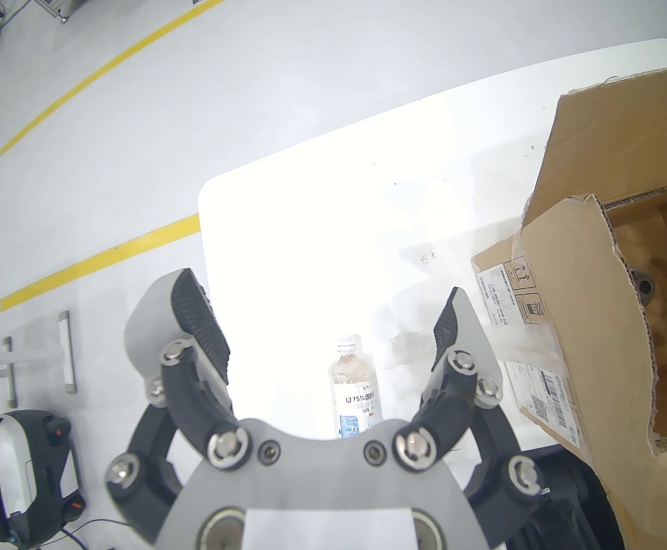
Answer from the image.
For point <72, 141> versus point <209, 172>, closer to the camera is point <209, 172>.
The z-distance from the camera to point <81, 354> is 4 ft.
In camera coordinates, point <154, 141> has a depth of 4 ft.
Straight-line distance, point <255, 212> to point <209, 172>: 3 ft.
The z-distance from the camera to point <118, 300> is 4 ft.
